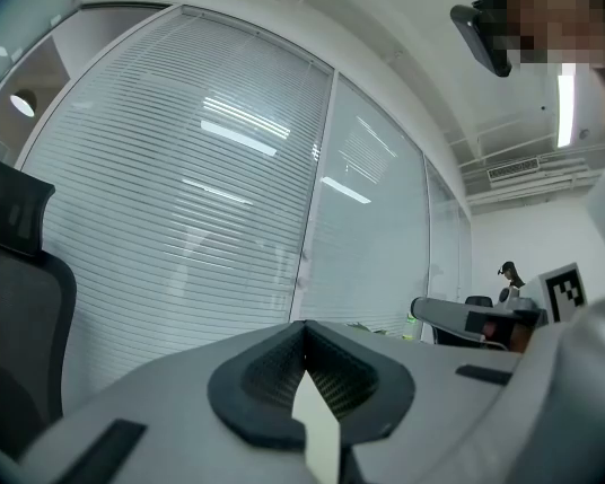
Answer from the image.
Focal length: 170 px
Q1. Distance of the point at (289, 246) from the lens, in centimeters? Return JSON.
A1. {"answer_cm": 55.4}

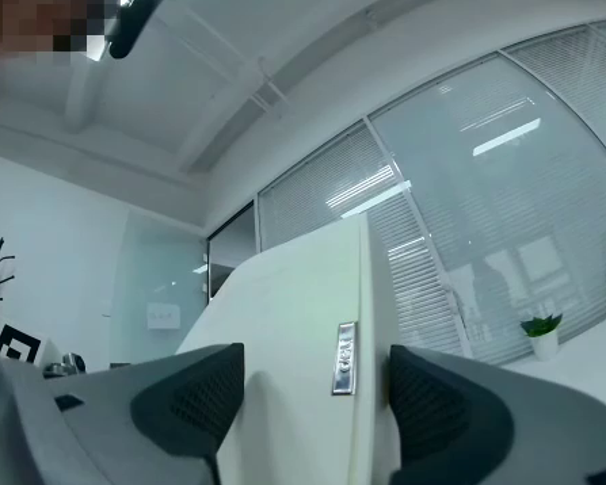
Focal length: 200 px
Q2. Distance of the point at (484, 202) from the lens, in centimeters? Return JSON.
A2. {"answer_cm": 63.7}

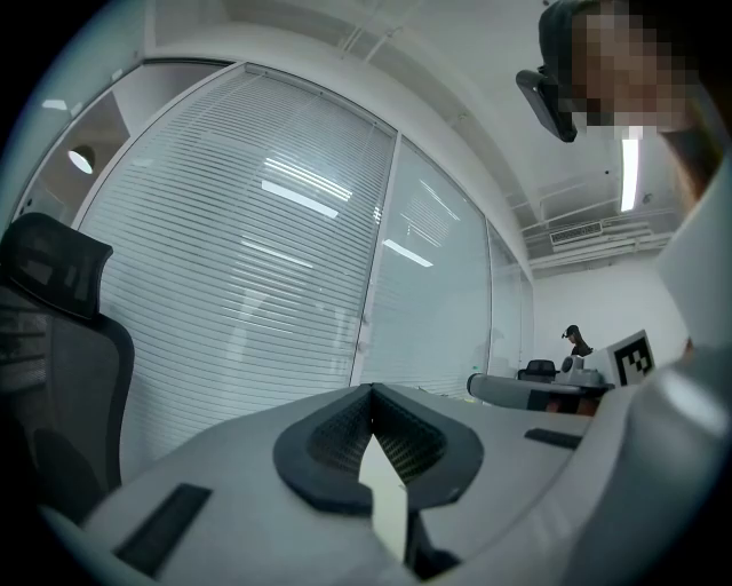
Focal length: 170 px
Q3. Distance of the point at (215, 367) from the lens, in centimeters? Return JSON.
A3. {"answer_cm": 33.0}

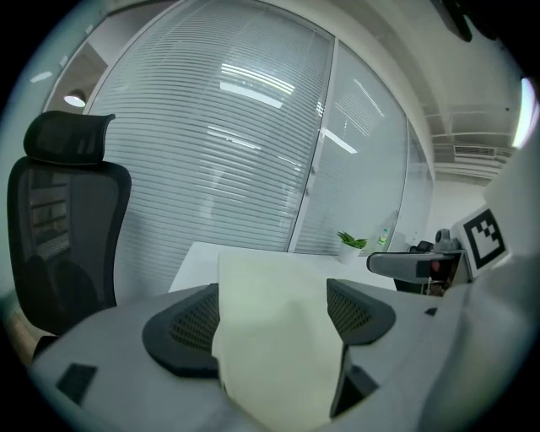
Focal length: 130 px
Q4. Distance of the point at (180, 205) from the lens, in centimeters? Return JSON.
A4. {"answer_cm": 37.6}

